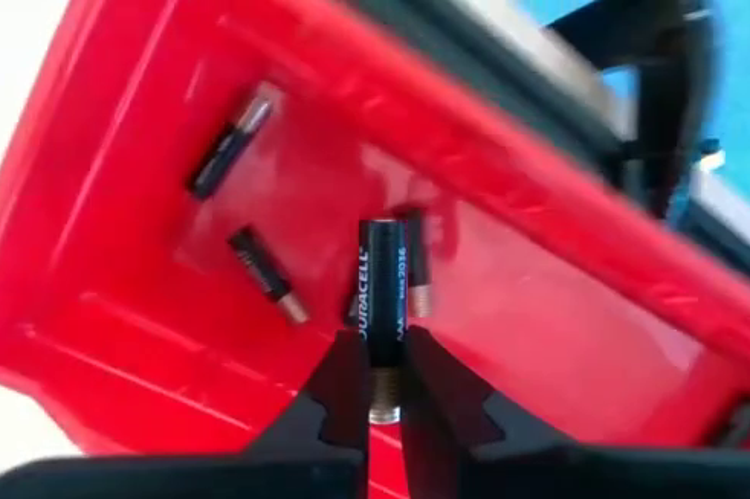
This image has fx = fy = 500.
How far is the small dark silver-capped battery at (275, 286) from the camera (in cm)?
20.7
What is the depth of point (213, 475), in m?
0.034
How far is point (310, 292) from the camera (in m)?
0.205
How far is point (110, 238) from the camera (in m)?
0.180
